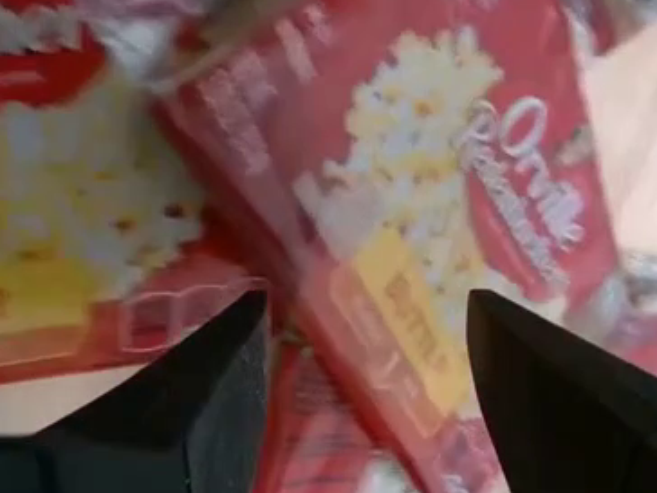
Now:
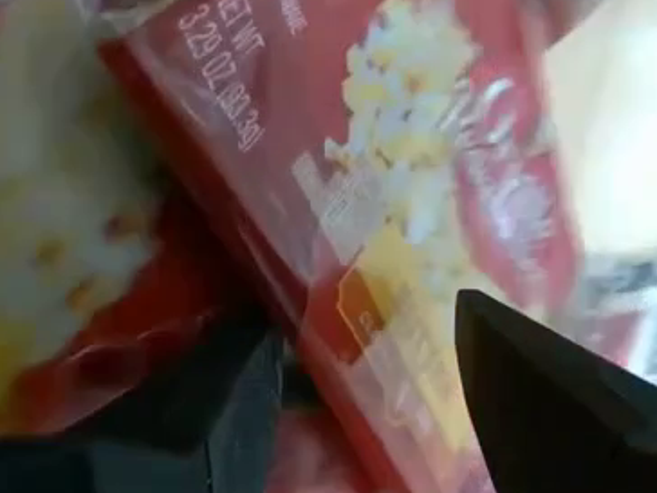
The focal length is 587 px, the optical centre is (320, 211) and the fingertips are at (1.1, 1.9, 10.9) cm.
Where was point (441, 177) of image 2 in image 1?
[449, 188]
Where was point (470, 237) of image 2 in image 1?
[479, 238]
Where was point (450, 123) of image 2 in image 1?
[463, 140]
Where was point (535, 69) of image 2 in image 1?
[574, 80]
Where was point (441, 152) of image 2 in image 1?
[450, 166]
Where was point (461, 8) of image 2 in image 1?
[483, 40]
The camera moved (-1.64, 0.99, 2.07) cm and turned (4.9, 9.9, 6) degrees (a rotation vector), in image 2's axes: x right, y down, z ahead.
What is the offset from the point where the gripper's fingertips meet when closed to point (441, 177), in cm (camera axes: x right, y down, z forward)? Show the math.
Match in image 1: (449, 188)
Lens distortion: small
With the camera's turn undone = (449, 188) rotated by (-4.9, -9.9, -6) degrees = (345, 230)
Disparity in x = 345 - 441 = -96 px
Pixels from centre = 345 - 320 = 25 px
Depth = (focal length * move right - pixels from centre * move ahead) / disparity = (587 * (-1.64) - 25 * 2.07) / (-96) = (-962.68 - 51.75) / (-96) = -1014.43 / (-96) = 10.6 cm
Right of the camera = (x - centre x) * depth / focal length = (441 - 320) * 10.6 / 587 = 2.2 cm
Down from the camera = (y - centre y) * depth / focal length = (177 - 211) * 10.6 / 587 = -0.6 cm
Offset = (right, down, depth) - fingertips = (2.2, -0.6, 10.6) - (1.1, 1.9, 10.9) = (1.1, -2.5, -0.3) cm
Between the fingers? no
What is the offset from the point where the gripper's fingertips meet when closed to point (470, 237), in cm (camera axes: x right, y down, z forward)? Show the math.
Match in image 1: (479, 238)
Lens distortion: small
With the camera's turn undone = (479, 238) rotated by (-4.9, -9.9, -6) degrees = (379, 276)
Disparity in x = 379 - 470 = -91 px
Pixels from centre = 379 - 320 = 59 px
Depth = (focal length * move right - pixels from centre * move ahead) / disparity = (587 * (-1.64) - 59 * 2.07) / (-91) = (-962.68 - 122.13) / (-91) = -1084.81 / (-91) = 11.9 cm
Right of the camera = (x - centre x) * depth / focal length = (470 - 320) * 11.9 / 587 = 3.0 cm
Down from the camera = (y - centre y) * depth / focal length = (237 - 211) * 11.9 / 587 = 0.5 cm
Offset = (right, down, depth) - fingertips = (3.0, 0.5, 11.9) - (1.1, 1.9, 10.9) = (1.9, -1.4, 1.0) cm
Between the fingers? maybe
